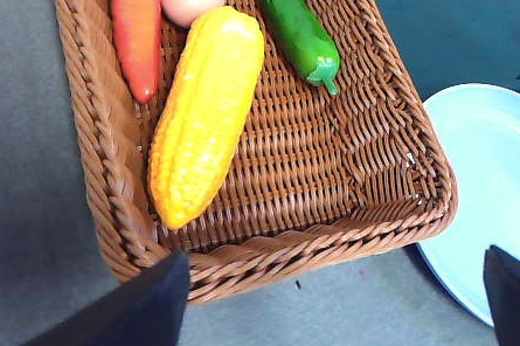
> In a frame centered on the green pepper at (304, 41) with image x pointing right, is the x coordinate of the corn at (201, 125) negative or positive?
negative
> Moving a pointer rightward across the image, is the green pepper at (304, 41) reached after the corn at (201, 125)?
yes
